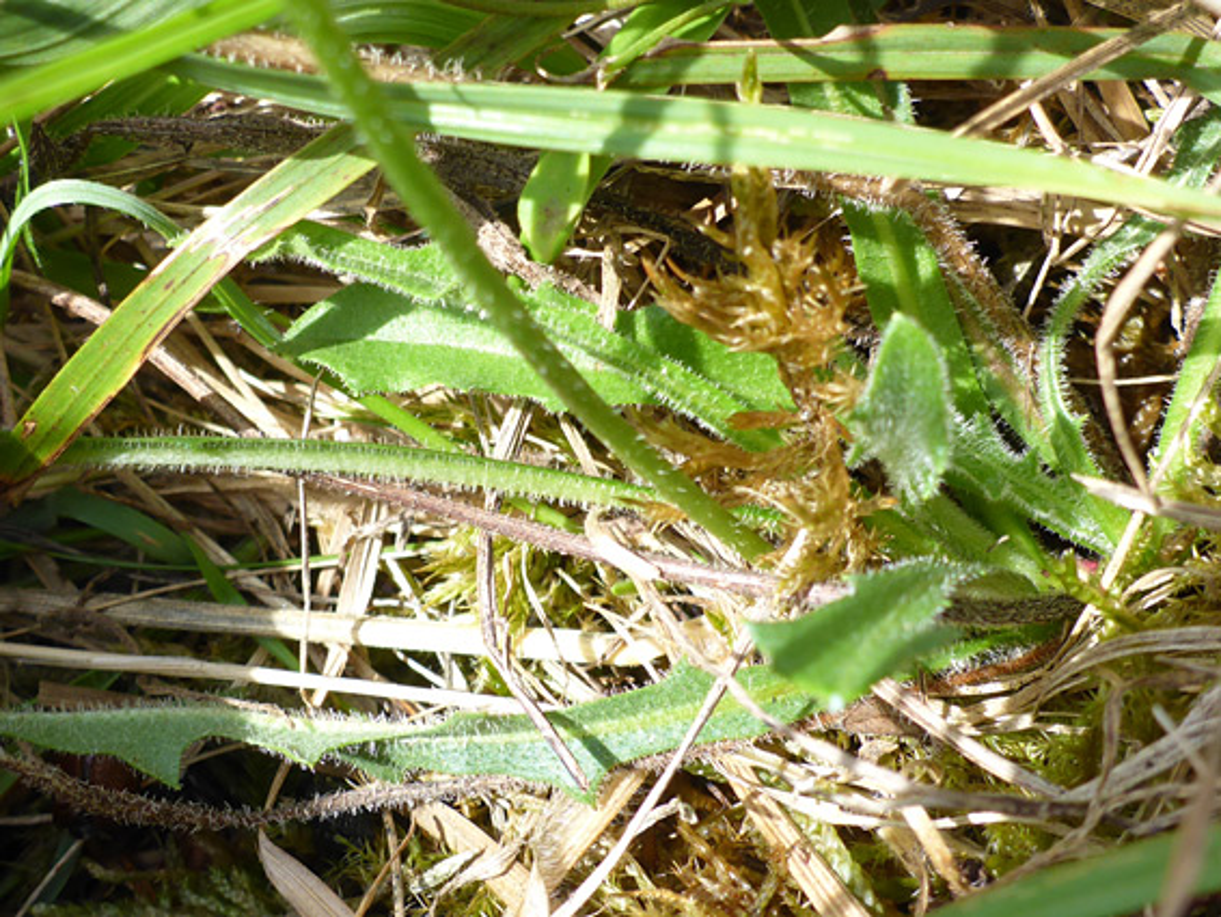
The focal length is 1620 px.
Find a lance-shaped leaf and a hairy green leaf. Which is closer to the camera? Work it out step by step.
Lance-shaped leaf: at (863, 631), depth ≈ 13.1 cm
Hairy green leaf: at (488, 359), depth ≈ 16.8 cm
Compare the depths: 13.1 < 16.8
Closer to the camera: lance-shaped leaf
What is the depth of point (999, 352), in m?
0.16
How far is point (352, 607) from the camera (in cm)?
18.7
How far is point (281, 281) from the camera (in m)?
0.19
